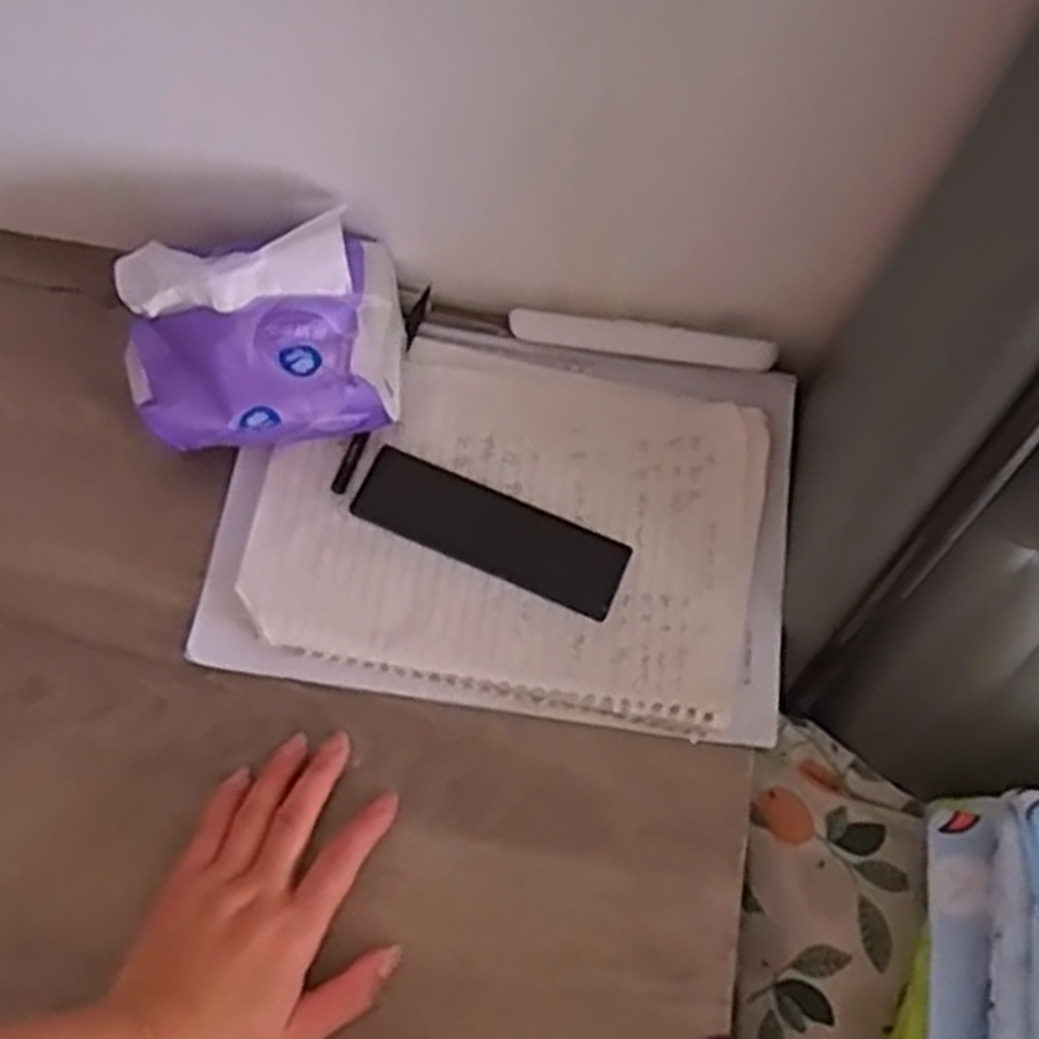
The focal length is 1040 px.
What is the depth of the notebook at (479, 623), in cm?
54.7
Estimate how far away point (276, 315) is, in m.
0.491
